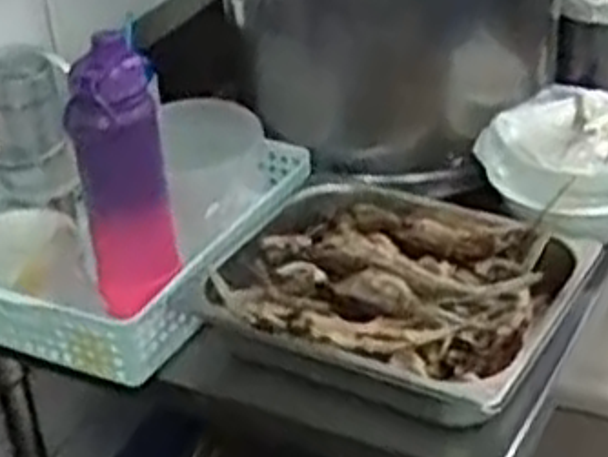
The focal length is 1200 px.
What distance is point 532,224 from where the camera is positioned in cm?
118.2

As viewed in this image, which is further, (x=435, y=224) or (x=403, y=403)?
(x=435, y=224)

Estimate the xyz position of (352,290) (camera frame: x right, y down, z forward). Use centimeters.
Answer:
(4.3, 5.4, 106.2)

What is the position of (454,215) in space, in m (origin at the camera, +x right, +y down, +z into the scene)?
(0.151, -0.013, 1.209)

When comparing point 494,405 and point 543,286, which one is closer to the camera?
point 494,405

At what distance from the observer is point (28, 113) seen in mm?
1173

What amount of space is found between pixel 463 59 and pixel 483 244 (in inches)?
9.82

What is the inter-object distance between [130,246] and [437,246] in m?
0.301

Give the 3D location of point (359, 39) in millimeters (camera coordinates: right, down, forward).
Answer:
(62, -211, 1331)

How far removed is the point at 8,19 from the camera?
124.8 centimetres

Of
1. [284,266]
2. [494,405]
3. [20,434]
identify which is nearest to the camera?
[494,405]

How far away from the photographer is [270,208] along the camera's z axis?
4.016 feet

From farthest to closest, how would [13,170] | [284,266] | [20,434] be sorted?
[20,434]
[13,170]
[284,266]

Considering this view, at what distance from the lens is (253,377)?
1.085 m

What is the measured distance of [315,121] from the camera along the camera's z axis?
1430mm

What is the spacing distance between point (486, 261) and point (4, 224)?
45.8 cm

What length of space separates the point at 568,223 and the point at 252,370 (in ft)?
1.145

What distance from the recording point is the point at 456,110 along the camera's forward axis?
125.6cm

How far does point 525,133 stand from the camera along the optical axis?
1204mm

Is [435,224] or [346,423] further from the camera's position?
[435,224]

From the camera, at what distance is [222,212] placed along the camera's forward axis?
1227mm

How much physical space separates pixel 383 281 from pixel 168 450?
1.988 ft

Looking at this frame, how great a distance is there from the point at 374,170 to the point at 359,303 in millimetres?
266
